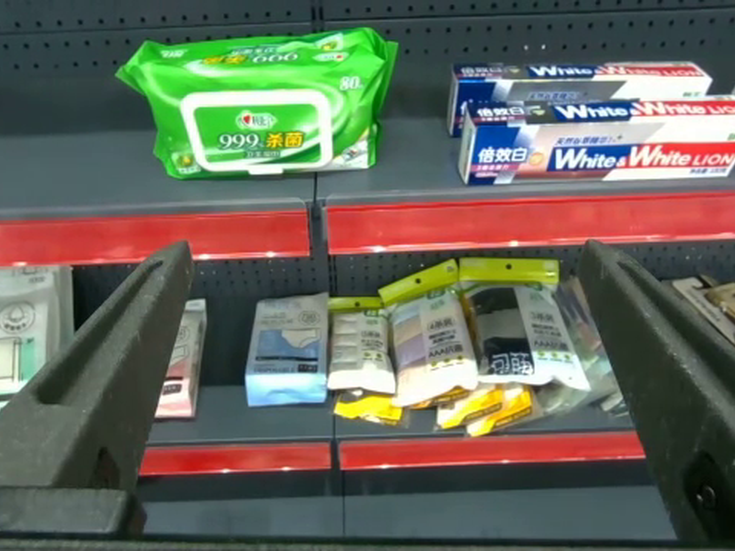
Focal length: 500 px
farther of the wipes pack at 258,104 and the spot at 57,273: spot at 57,273
the spot at 504,35 to the spot at 57,273 dist (centimetres): 74
camera-to-spot at 725,106 distance (centimetres): 43
depth order the spot at 475,504 vs the spot at 400,433 - farther: spot at 475,504
the spot at 504,35 vs the spot at 270,210 nearer camera: spot at 270,210
lens-to-spot at 331,432 distance (centimetres): 73
spatial distance the wipes pack at 258,104 to the spot at 331,432 (centimetres): 50
